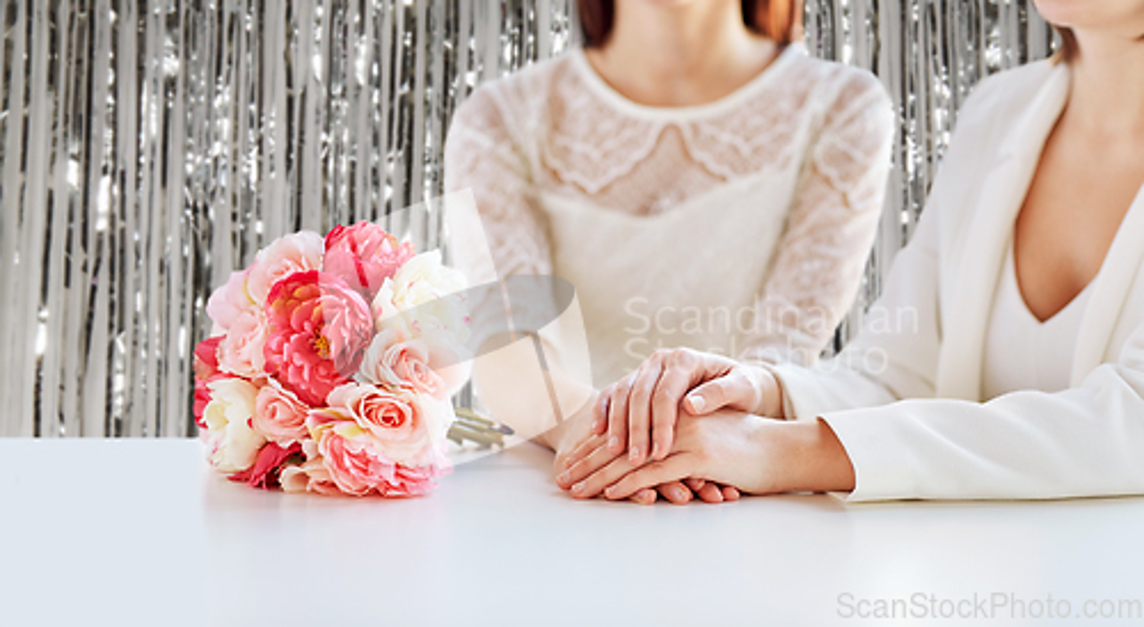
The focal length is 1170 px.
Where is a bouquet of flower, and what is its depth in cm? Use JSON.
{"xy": [332, 367], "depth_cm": 80.5}
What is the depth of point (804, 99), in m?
1.21
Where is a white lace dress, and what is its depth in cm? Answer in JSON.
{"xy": [682, 202], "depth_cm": 120.4}
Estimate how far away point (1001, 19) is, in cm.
161.1
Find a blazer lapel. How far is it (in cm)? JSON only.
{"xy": [994, 239], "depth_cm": 106.4}
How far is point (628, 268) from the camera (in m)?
1.20
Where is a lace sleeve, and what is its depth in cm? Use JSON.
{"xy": [827, 227], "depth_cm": 118.4}
